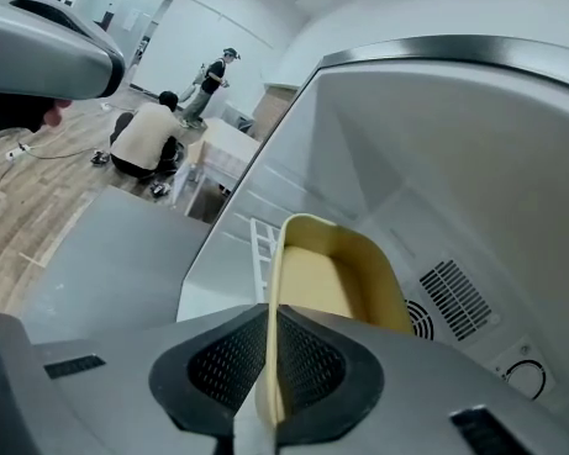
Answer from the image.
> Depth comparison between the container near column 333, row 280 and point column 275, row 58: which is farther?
point column 275, row 58
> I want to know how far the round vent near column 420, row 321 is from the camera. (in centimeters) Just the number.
18.4
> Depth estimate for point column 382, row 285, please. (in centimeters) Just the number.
15.7
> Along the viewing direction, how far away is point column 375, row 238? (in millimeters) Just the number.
276
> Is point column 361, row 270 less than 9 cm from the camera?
No.
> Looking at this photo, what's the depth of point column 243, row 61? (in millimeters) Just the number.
2741
